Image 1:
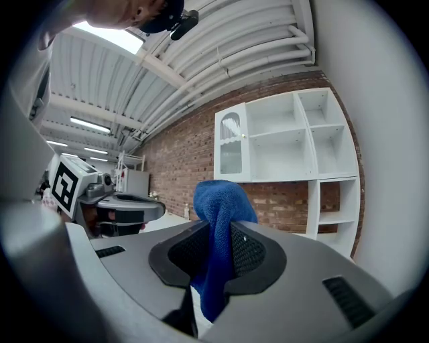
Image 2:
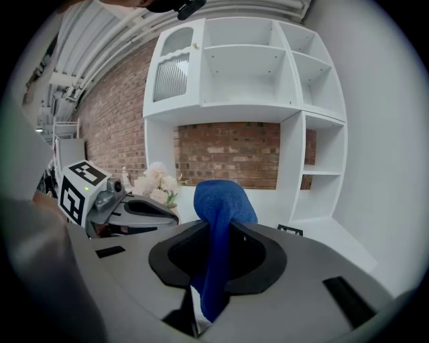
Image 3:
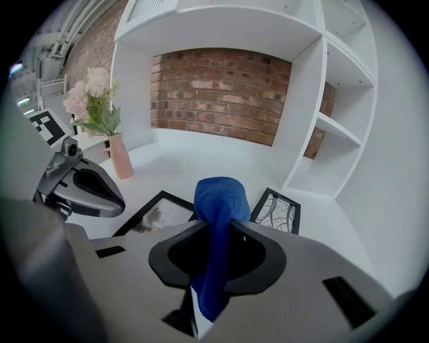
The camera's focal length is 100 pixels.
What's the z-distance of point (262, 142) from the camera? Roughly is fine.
54 centimeters
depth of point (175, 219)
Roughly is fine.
17 centimeters
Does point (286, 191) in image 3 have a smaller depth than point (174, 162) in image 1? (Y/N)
Y
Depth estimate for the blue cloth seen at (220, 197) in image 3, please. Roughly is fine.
11 centimeters
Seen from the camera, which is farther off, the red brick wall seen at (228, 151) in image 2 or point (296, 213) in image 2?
The red brick wall seen at (228, 151) in image 2
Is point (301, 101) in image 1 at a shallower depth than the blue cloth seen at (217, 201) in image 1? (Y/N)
N
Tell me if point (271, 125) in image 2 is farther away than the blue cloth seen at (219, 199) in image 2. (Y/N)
Y
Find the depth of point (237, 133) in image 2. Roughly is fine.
65 centimeters
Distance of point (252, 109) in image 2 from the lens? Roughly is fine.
38 centimeters
